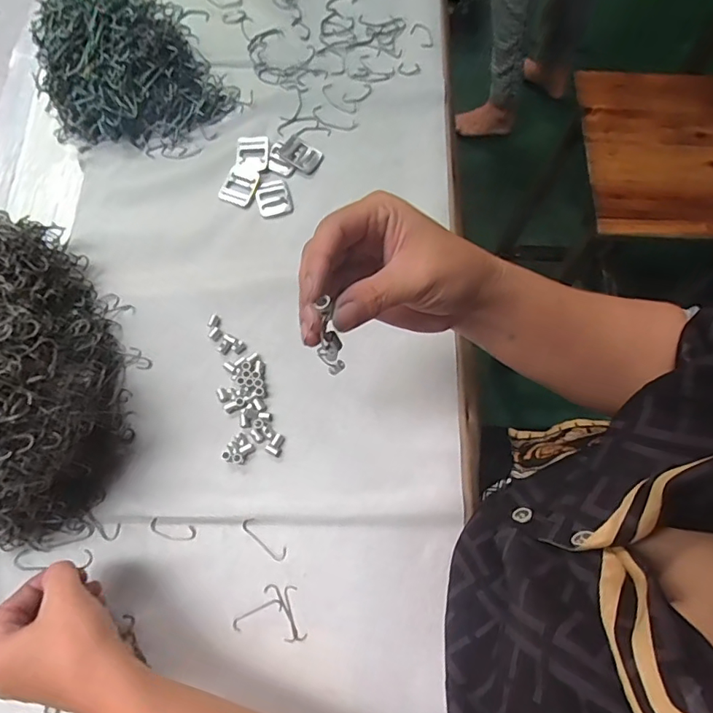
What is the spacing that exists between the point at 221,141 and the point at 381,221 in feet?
1.177

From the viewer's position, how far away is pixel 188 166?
0.545 meters

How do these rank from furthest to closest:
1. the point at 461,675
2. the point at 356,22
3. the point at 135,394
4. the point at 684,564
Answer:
1. the point at 356,22
2. the point at 135,394
3. the point at 461,675
4. the point at 684,564

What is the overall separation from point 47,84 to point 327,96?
0.282m

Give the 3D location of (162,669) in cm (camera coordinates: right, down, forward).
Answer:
(-15.0, 24.4, 37.2)

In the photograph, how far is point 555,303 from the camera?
0.311 m

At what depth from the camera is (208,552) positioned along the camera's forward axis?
408mm

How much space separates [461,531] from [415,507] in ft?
0.144

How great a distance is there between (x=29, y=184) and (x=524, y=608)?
59.7 cm

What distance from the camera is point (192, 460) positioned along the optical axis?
0.435m

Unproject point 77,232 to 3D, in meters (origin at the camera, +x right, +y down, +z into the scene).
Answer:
(-0.276, -0.120, 0.520)

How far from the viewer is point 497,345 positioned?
324mm

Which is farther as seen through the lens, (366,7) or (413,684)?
(366,7)

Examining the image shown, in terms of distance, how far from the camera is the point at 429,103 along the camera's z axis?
0.576 metres

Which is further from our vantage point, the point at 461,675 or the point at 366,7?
the point at 366,7

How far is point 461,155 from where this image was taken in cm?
140.9

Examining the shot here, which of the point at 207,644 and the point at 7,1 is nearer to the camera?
the point at 207,644

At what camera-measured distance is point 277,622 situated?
385 millimetres

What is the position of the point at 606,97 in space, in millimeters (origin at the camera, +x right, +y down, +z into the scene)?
(404, -412, 812)

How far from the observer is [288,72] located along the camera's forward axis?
1.912 ft

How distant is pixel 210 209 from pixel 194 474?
269mm

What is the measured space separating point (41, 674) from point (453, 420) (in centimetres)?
33.8

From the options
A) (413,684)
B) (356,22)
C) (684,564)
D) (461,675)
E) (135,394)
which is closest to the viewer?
(684,564)
